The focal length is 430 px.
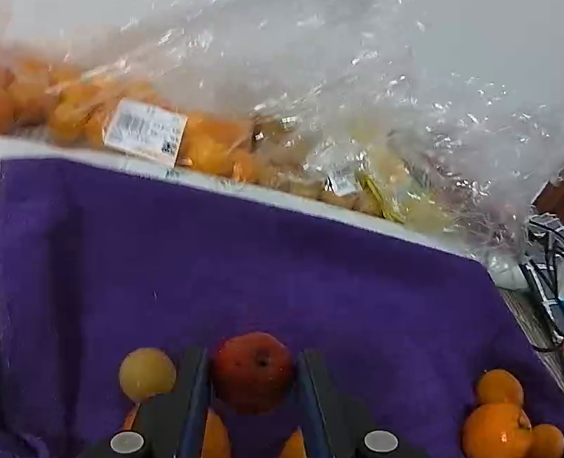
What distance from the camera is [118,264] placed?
213 millimetres

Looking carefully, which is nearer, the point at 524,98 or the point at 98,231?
the point at 98,231

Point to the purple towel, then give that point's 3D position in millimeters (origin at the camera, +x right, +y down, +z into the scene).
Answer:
(273, 270), at (-5, 25, 265)

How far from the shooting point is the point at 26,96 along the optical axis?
273 millimetres

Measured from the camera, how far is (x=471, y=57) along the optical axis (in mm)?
436

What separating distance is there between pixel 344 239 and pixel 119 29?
227 millimetres

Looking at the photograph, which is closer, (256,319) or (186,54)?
(256,319)

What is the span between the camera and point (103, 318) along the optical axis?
0.189 meters

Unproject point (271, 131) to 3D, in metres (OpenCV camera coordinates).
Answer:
(-0.008, -0.080, 0.347)

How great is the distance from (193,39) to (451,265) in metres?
0.267

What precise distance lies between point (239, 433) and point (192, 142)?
0.658 ft

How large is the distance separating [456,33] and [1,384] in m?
0.490

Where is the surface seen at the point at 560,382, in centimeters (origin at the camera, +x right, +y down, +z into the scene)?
(27.0, 14.0, 32.9)

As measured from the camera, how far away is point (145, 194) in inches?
9.03

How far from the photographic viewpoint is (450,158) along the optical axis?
37.8 centimetres

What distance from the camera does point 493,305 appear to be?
313 millimetres

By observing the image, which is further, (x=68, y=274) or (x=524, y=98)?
(x=524, y=98)

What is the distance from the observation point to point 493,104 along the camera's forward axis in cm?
35.5
